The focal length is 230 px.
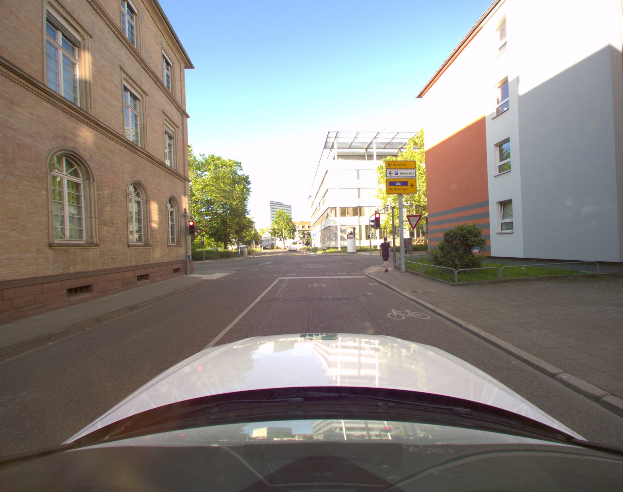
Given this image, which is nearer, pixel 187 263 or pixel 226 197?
pixel 187 263

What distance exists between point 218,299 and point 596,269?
12.2 metres

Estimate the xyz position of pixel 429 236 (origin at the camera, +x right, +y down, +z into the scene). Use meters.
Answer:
(8.33, -0.56, 17.02)

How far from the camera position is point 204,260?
1279 inches

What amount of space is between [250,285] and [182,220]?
767 cm

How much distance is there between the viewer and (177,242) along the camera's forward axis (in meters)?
13.7

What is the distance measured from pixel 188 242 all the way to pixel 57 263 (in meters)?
8.21

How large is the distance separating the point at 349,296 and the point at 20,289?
8.22m

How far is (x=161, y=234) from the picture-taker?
11798 millimetres

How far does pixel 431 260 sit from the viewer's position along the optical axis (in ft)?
38.1

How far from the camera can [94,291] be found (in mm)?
7593

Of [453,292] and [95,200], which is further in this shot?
[95,200]

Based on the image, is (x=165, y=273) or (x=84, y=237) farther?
(x=165, y=273)

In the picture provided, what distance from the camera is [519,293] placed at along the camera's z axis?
6038 millimetres

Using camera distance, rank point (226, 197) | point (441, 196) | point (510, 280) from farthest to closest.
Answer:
point (226, 197), point (441, 196), point (510, 280)

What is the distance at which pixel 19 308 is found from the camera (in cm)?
550

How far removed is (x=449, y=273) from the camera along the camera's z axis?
27.7 ft

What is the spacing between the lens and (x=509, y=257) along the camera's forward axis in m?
11.0

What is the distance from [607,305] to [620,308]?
17 cm

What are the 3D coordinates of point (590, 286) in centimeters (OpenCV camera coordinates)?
(727, 111, 617)

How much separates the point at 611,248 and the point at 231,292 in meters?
12.5

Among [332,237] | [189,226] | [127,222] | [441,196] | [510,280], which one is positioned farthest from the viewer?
[332,237]

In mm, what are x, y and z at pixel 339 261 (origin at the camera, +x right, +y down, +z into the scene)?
(2091, 1489, 20160)
